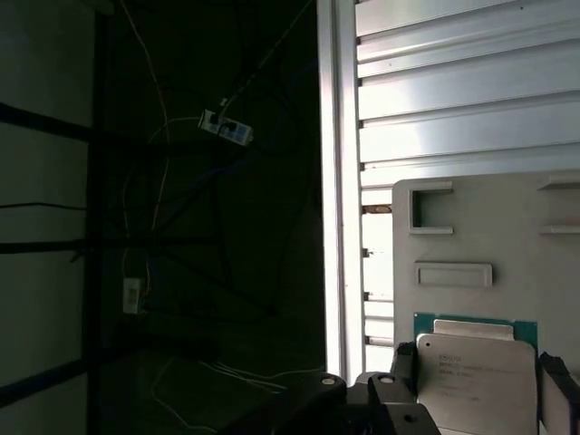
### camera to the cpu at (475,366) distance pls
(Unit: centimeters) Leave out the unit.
15.3

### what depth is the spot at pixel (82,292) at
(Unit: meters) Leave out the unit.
1.408

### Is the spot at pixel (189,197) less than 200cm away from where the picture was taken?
Yes.

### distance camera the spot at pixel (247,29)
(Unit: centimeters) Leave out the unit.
122.0

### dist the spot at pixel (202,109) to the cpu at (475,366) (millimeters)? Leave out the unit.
1294

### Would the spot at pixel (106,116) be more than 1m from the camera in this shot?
Yes.

